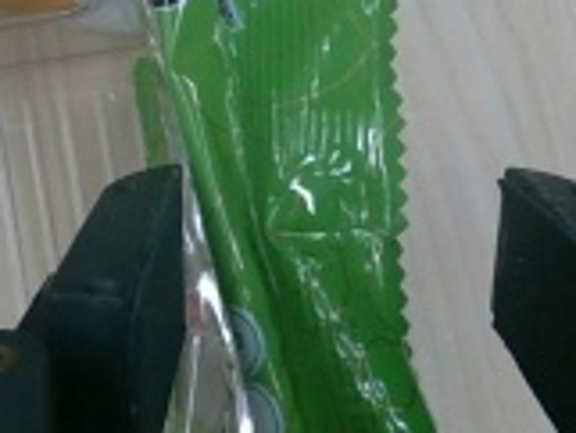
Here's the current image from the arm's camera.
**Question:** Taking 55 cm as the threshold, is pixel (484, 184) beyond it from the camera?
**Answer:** no

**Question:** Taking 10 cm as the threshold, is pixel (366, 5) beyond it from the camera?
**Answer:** no

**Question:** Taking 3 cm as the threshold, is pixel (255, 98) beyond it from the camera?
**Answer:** yes

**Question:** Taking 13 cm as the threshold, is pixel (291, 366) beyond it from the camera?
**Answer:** no

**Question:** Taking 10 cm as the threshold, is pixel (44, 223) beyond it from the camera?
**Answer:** yes

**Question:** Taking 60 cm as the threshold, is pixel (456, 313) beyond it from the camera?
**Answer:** no

